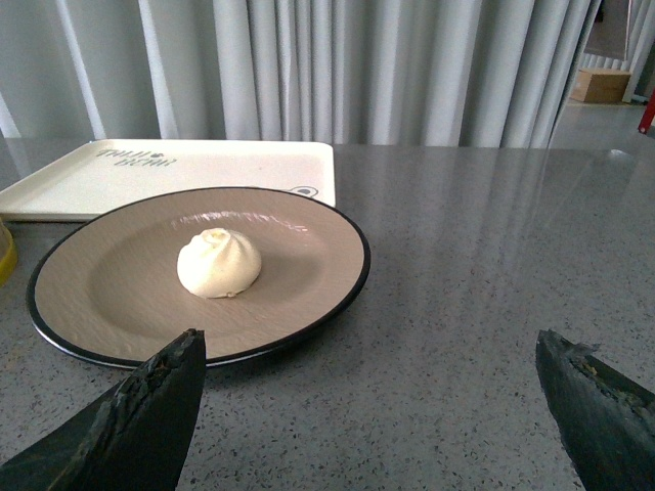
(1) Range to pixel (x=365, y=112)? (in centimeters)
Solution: 70.8
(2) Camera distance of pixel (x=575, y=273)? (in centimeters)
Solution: 36.3
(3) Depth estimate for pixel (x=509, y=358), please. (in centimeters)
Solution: 27.0
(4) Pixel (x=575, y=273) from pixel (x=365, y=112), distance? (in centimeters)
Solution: 46.0
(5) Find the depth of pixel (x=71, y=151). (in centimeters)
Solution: 66.0
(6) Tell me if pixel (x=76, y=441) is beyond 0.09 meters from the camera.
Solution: no
